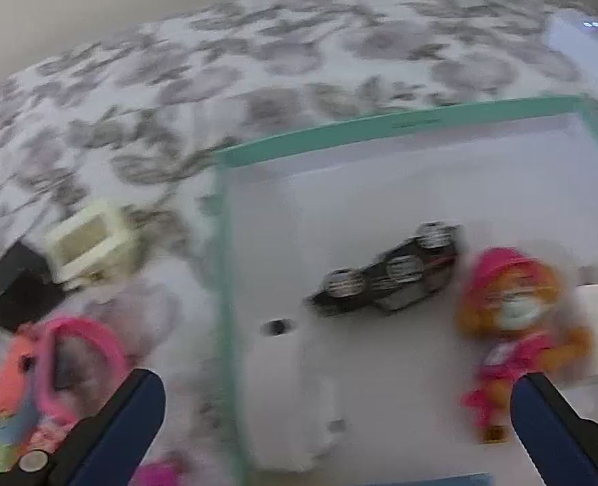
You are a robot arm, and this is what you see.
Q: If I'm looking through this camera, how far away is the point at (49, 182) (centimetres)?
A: 29 cm
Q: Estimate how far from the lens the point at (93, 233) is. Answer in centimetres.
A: 22 cm
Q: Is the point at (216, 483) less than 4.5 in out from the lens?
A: No
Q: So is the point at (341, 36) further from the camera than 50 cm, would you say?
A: No
